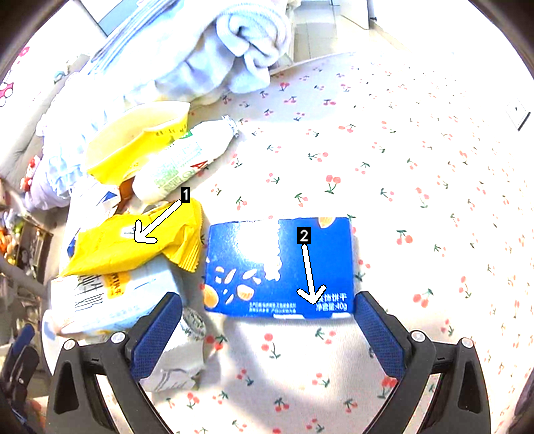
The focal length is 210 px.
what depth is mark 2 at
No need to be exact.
0.11 meters
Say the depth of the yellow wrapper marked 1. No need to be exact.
0.12 meters
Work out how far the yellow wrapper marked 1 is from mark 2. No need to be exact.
0.12 meters
